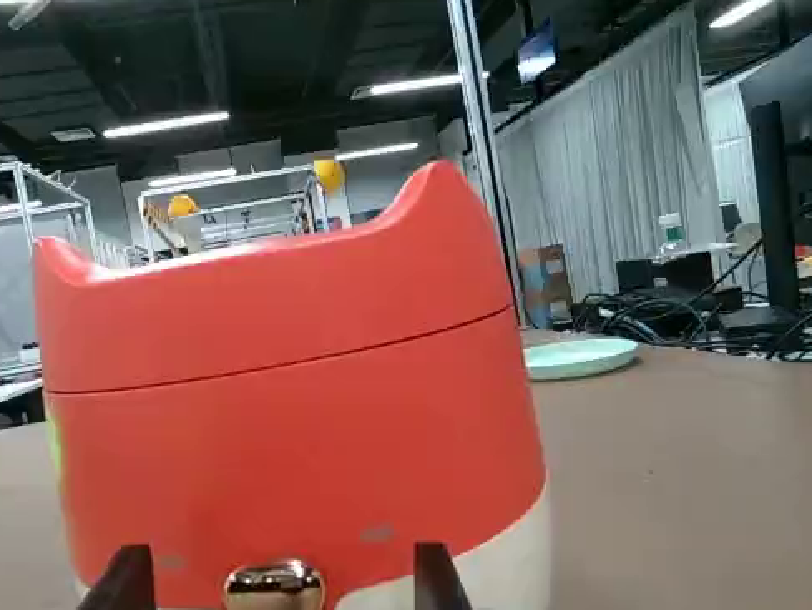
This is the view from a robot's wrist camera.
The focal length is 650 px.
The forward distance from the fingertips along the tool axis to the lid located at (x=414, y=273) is twenty-three millimetres.
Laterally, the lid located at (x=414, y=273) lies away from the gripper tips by thirty-three millimetres right.
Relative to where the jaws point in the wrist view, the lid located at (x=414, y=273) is seventy millimetres up.
